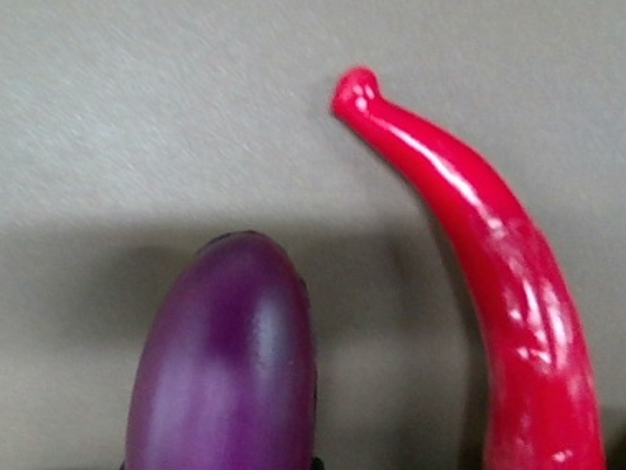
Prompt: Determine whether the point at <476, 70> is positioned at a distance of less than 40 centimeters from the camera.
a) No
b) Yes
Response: b) Yes

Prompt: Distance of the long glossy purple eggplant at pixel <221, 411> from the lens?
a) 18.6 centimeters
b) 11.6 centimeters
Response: b) 11.6 centimeters

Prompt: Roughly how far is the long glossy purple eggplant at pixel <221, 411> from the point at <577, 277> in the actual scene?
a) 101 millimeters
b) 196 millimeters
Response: a) 101 millimeters

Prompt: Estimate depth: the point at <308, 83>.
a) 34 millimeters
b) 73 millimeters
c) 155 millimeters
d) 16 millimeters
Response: c) 155 millimeters

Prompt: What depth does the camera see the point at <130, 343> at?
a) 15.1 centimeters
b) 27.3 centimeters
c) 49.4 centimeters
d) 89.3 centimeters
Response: a) 15.1 centimeters

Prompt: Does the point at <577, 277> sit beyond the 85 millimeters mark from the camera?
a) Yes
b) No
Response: a) Yes

